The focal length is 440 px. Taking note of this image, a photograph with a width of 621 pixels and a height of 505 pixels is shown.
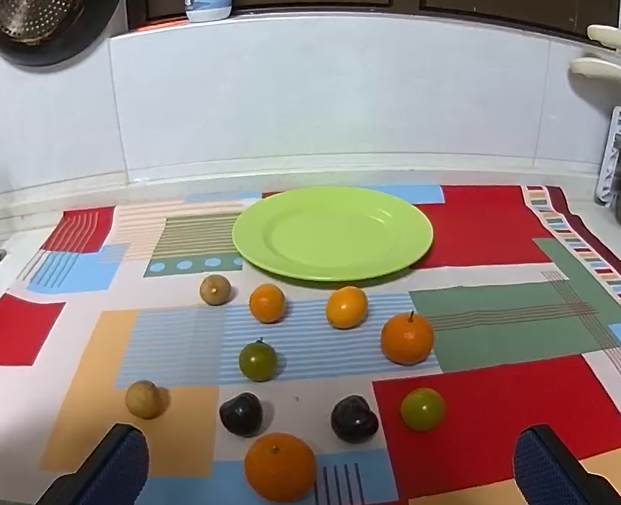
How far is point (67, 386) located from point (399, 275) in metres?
0.32

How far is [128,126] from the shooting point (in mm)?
542

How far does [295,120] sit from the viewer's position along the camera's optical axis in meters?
0.56

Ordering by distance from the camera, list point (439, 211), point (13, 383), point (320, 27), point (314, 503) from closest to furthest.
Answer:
point (314, 503), point (13, 383), point (320, 27), point (439, 211)

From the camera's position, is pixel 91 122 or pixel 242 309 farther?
pixel 91 122

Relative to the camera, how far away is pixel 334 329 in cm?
36.5

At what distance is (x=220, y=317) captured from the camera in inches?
15.06

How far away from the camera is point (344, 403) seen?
0.27m

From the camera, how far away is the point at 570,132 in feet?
1.89

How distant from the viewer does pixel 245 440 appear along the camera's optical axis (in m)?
0.27

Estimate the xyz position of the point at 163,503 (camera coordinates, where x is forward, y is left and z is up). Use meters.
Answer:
(0.225, 0.090, -0.147)

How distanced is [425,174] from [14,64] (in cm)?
59.6

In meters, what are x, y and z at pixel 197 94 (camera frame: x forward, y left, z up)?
(0.531, 0.145, 0.203)

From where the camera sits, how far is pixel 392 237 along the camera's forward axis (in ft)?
1.59

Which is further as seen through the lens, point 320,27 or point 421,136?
point 421,136

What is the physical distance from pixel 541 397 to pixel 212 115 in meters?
0.49

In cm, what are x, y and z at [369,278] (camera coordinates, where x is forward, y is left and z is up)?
(42.9, -5.8, -2.5)

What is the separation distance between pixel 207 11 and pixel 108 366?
42.3 cm

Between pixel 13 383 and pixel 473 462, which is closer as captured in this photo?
pixel 473 462

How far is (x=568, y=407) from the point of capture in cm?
27.4

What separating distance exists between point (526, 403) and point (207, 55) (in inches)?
19.98

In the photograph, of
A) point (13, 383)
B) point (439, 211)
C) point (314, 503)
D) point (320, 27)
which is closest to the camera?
point (314, 503)

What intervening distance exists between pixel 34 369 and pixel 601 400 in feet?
1.54
